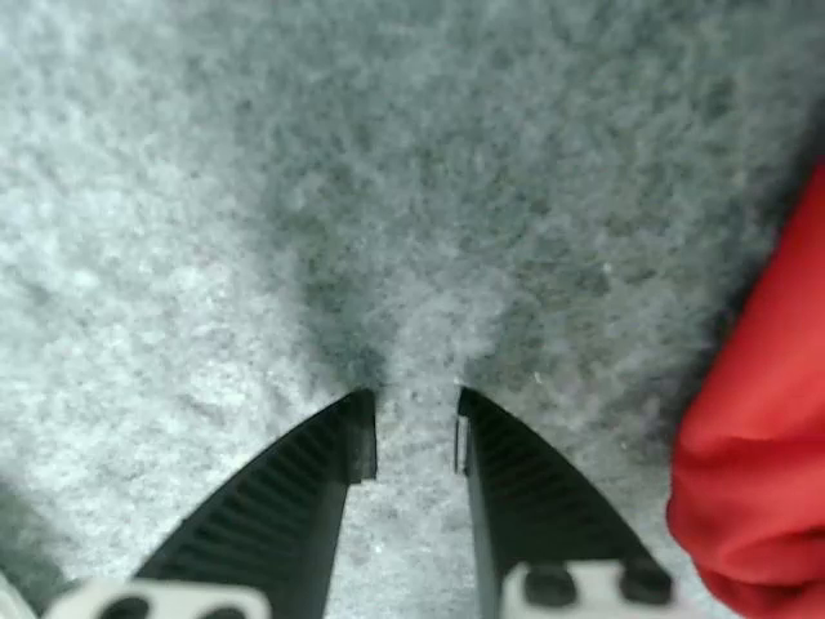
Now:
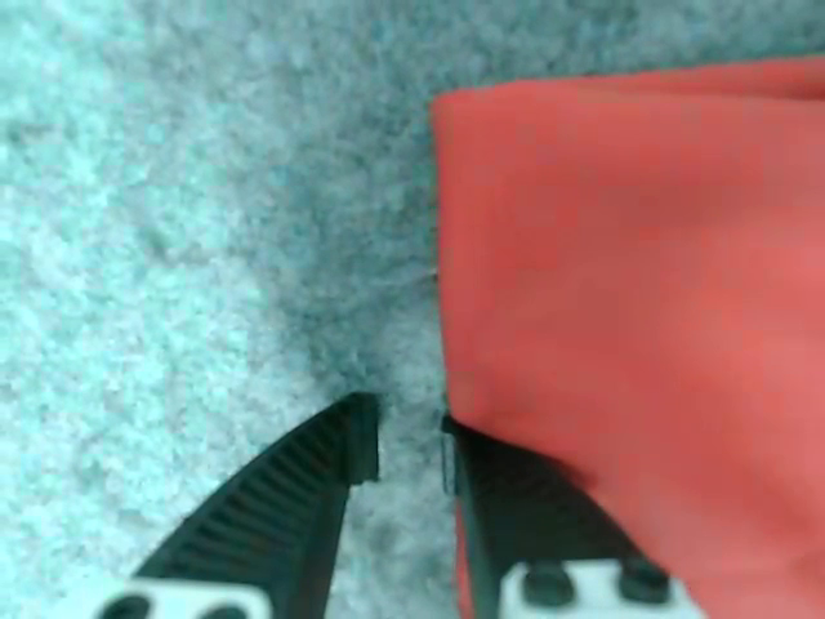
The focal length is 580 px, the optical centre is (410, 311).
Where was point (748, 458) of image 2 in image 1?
out of view
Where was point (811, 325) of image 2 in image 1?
out of view
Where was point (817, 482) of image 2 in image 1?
out of view
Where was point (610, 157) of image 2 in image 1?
out of view
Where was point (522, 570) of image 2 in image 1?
on the gripper
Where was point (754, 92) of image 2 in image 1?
out of view
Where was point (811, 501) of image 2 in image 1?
out of view
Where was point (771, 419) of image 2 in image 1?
out of view
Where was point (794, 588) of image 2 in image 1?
out of view
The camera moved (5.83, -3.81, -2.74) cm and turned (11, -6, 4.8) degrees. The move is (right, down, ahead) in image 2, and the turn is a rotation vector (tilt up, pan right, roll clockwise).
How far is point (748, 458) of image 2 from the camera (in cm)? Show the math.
Match in image 1: out of view, so can't triangulate
Depth by eye: about 10.8 cm
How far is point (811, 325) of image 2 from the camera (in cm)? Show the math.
Match in image 1: out of view, so can't triangulate
Depth by eye: about 9.9 cm
